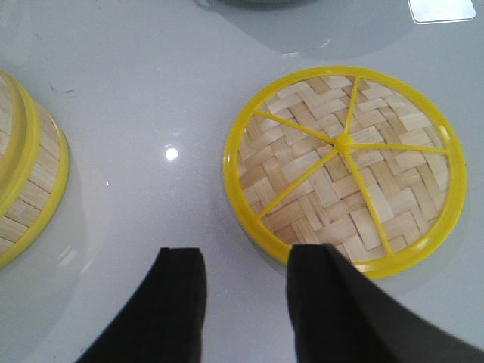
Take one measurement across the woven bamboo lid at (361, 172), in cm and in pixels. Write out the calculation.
True size ≈ 22.1 cm
Opposite edges: (224, 148), (466, 191)
Size in the image = √((466 − 224)² + (191 − 148)²) = 246 px
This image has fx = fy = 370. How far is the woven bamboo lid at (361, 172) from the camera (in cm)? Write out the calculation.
Depth = focal length × true size / size in the image = 370 × 22.1 / 246 = 33.2 cm
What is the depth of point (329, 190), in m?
0.32
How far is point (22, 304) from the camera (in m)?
0.34
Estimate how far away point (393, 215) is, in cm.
31.6
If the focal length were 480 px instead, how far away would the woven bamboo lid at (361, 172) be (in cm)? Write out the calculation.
Depth = focal length × true size / size in the image = 480 × 22.1 / 246 = 43.1 cm
